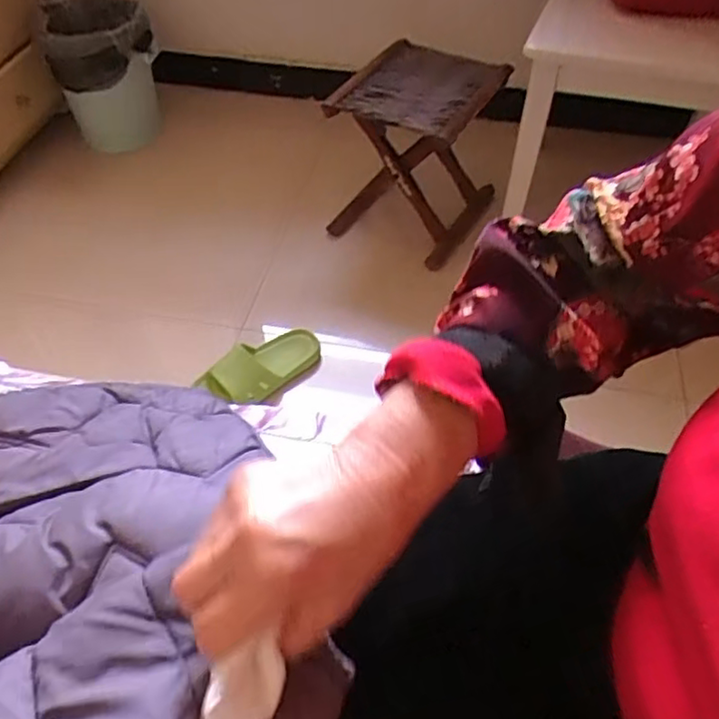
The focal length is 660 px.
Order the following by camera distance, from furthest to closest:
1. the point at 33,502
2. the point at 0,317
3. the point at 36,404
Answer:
the point at 0,317 > the point at 36,404 > the point at 33,502

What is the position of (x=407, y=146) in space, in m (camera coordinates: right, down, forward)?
(0.100, -0.440, 1.362)

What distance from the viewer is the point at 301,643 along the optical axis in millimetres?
308

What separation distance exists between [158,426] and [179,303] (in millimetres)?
927

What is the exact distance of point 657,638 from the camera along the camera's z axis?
304 mm

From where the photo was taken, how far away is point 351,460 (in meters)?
0.32

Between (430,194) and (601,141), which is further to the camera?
(601,141)

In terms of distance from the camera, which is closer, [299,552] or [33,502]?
[299,552]

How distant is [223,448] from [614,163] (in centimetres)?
152.6

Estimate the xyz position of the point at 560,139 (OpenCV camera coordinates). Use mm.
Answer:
(479, -524, 1575)

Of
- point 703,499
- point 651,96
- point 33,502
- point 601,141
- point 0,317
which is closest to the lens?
point 703,499

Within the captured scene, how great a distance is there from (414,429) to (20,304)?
1.23 meters

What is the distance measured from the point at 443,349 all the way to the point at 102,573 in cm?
22.9

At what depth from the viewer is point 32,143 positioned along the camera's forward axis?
53.57 inches

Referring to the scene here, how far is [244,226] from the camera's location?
1409 millimetres

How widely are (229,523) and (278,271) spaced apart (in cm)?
120.5

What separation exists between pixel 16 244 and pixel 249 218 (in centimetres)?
48.8

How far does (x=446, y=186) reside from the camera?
1.38 metres

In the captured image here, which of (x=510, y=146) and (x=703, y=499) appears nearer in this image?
(x=703, y=499)

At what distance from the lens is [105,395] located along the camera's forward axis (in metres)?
0.58

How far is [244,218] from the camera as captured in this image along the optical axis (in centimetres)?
141.3

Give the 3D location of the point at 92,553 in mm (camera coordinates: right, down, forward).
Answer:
(-154, 112, 381)

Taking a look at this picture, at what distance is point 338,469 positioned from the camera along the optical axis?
31.5 cm
